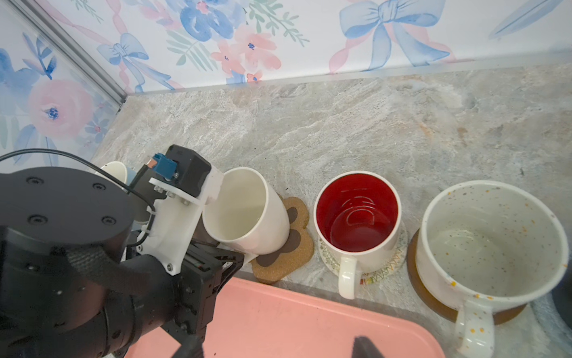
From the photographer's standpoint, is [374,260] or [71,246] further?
[374,260]

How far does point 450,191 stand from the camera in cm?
23.4

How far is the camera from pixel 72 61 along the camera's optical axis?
647mm

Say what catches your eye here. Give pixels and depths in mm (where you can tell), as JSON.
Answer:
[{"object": "red-lined cup", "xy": [356, 213], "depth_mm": 335}, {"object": "cream cup", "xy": [245, 213]}, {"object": "paw-shaped coaster", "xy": [297, 243], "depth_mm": 361}, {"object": "pink tray", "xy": [328, 310], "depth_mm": 311}]

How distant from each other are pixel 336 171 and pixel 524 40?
309 millimetres

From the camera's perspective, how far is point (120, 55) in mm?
636

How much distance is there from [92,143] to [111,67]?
0.628 feet

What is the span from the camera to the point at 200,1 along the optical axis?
0.482 meters

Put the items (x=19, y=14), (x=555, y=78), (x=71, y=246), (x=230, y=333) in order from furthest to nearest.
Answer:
(x=19, y=14)
(x=555, y=78)
(x=230, y=333)
(x=71, y=246)

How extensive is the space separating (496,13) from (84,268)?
0.518 metres

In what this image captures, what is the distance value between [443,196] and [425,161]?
14.6cm

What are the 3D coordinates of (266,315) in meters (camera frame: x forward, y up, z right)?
(0.329, -0.160, -0.026)

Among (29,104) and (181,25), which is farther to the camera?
(29,104)

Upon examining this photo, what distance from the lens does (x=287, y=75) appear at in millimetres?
556

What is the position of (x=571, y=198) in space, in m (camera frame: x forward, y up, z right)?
(0.297, -0.020, 0.299)

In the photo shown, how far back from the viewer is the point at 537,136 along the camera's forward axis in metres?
0.338

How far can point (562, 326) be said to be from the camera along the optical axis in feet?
0.802

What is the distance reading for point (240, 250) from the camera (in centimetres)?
30.0
